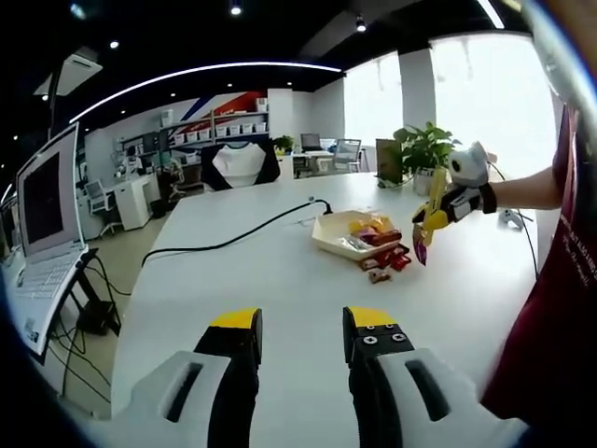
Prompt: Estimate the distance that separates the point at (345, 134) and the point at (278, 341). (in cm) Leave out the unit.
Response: 429.7

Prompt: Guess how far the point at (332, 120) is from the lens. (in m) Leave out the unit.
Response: 4.175

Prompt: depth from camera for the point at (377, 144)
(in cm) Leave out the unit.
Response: 111.9

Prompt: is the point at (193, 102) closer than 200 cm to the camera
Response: no

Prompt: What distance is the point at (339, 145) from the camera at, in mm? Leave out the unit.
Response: 2834

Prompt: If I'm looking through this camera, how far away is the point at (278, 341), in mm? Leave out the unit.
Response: 219

